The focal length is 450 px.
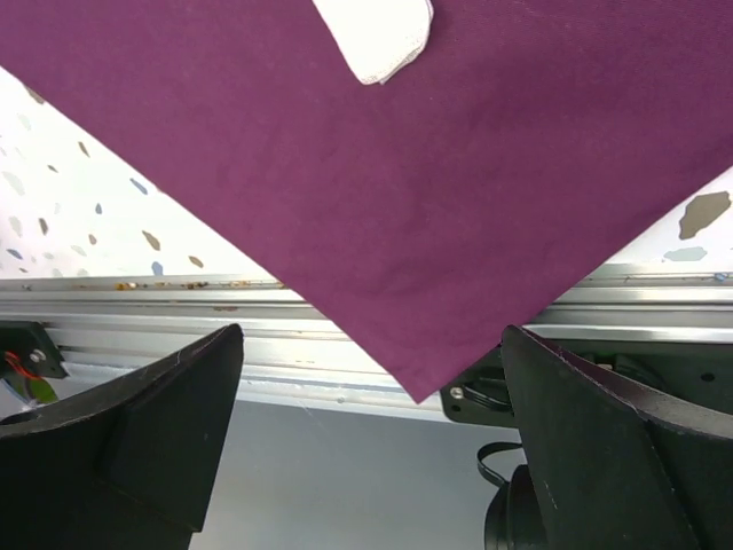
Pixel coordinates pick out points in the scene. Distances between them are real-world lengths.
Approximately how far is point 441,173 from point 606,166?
7.7 cm

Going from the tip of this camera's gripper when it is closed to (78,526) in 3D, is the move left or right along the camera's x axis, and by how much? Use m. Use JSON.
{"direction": "left", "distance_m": 0.045}

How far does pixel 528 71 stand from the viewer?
0.194 meters

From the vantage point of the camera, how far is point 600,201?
21.2 cm

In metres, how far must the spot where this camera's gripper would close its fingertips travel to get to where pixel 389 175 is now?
0.119

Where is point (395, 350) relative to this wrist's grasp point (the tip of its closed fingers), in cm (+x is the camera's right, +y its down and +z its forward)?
(1.5, 2.8, 15.4)

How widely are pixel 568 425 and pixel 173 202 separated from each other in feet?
0.948

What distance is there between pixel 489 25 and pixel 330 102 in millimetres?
84

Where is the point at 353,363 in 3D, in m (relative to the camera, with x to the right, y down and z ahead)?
(-0.016, 0.060, 0.332)

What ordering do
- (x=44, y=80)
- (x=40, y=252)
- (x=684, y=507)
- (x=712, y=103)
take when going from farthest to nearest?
(x=40, y=252), (x=44, y=80), (x=712, y=103), (x=684, y=507)

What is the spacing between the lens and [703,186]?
0.639 ft

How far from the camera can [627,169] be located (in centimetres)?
20.1

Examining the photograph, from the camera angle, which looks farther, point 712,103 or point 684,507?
point 712,103

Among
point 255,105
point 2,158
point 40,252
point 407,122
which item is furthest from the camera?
point 40,252

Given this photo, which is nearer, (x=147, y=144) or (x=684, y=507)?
(x=684, y=507)

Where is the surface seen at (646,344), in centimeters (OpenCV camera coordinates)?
(14.9, 3.4, 24.5)

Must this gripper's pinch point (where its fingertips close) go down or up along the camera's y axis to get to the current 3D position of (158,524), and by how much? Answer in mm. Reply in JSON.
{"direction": "down", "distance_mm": 32}

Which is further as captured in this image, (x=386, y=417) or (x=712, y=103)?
(x=386, y=417)

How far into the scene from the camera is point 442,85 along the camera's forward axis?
0.209m

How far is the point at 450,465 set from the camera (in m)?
0.354

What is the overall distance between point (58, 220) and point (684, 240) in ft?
1.411

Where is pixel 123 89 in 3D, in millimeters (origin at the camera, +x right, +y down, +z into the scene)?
(-152, -116, 268)

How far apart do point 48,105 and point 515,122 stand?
301mm

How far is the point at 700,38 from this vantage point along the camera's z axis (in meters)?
0.170

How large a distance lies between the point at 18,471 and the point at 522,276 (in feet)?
0.749

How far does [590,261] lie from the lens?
228mm

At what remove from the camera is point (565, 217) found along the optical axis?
0.727ft
